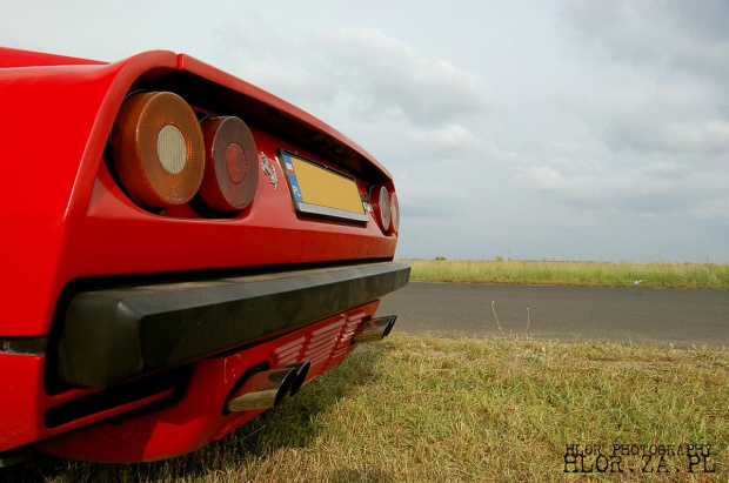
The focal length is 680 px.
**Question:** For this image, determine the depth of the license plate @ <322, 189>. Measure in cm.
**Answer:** 182

